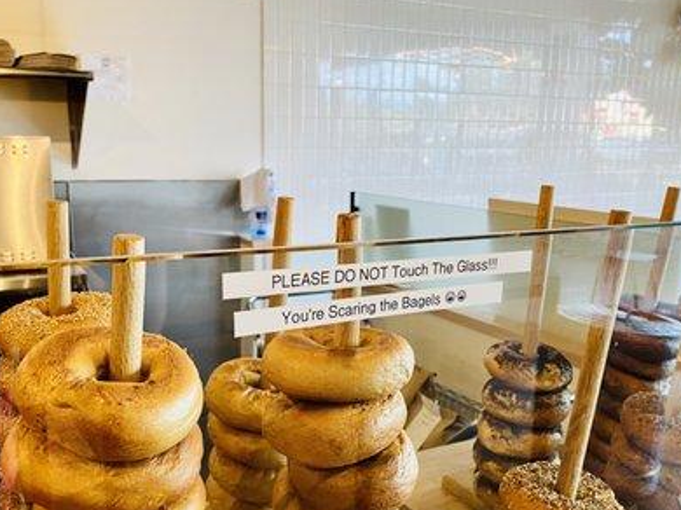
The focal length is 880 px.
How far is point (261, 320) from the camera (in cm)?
59.8
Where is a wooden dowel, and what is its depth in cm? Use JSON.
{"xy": [594, 355], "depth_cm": 70.5}
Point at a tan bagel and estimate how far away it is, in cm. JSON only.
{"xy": [96, 479], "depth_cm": 56.4}
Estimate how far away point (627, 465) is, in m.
0.869
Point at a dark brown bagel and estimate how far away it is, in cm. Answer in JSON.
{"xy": [528, 367], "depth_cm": 95.5}
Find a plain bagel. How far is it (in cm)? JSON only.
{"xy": [103, 402], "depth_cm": 55.2}
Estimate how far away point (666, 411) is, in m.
0.869
